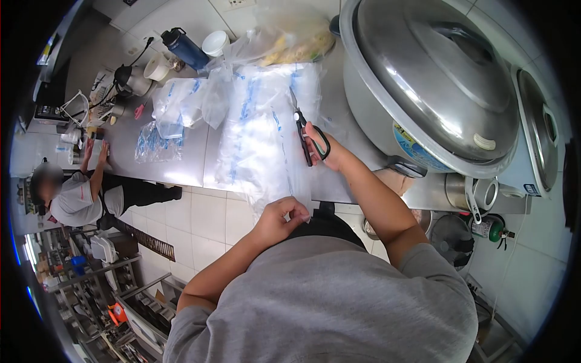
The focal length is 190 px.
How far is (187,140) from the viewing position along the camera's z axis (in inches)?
22.77

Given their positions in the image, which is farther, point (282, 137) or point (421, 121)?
point (282, 137)

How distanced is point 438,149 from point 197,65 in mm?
792

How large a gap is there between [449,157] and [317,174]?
336mm

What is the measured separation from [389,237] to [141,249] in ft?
8.945

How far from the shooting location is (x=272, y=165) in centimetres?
49.3

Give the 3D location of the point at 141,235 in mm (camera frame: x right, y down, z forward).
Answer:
(-1964, 635, 1738)

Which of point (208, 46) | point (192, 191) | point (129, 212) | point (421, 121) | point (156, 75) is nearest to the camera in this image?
point (421, 121)

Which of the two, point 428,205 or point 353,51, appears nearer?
point 353,51

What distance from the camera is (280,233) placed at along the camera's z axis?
1.118 ft

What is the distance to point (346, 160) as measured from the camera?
1.250ft

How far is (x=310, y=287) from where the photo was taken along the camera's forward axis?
18.5 cm

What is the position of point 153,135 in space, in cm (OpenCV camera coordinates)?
(-59.4, -21.7, 60.2)

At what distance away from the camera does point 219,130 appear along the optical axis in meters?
0.550

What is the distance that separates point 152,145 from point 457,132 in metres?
0.935

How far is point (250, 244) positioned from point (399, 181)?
15.99 inches

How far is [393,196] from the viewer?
1.122ft

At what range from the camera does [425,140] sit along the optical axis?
20.8 cm

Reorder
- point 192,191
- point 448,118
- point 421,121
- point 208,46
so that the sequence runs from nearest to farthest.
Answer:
point 448,118 → point 421,121 → point 208,46 → point 192,191

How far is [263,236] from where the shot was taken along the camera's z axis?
1.109 feet

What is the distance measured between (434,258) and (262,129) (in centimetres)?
49.2

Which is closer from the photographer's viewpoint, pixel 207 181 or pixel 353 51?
pixel 353 51

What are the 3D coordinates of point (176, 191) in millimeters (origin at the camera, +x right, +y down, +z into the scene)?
(-1103, 50, 1501)
